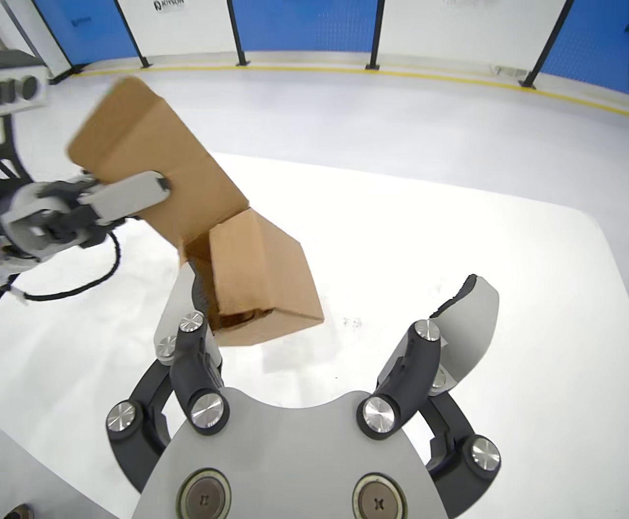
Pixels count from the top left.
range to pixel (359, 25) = 2.0 meters
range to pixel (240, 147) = 1.6 meters
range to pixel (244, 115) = 1.9 meters
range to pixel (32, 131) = 2.1 meters
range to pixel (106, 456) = 0.3 meters
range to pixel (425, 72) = 2.1 meters
